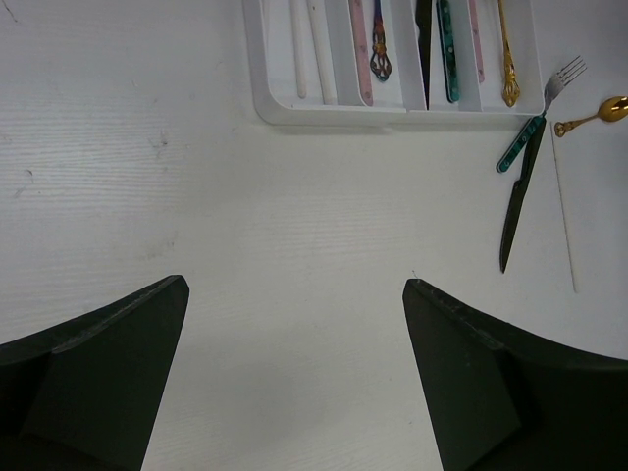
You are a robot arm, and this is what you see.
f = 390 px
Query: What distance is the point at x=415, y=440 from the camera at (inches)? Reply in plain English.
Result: The camera sees the point at x=415, y=440 at a depth of 15.7 in.
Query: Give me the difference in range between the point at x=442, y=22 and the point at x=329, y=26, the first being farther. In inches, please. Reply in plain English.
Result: From the camera, the point at x=442, y=22 is more distant than the point at x=329, y=26 by 2.3 in.
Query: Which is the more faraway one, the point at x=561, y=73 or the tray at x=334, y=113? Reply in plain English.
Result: Between the point at x=561, y=73 and the tray at x=334, y=113, the more distant from the lens is the point at x=561, y=73.
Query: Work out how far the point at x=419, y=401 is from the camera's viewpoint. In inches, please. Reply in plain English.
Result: The image puts the point at x=419, y=401 at a depth of 15.8 in.
